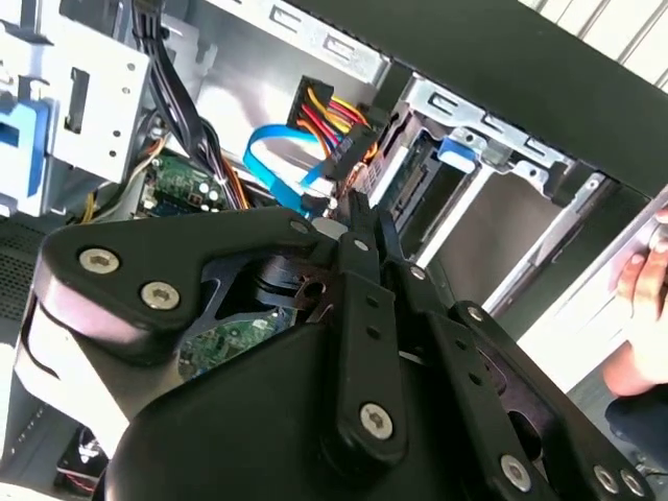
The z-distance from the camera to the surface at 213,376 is 6.9cm.
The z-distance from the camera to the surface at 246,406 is 6.6cm.
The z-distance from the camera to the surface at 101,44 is 16.2cm.
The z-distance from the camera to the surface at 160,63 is 19.6cm.
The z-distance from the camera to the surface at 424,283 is 12.8cm.
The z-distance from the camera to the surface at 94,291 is 6.7cm.
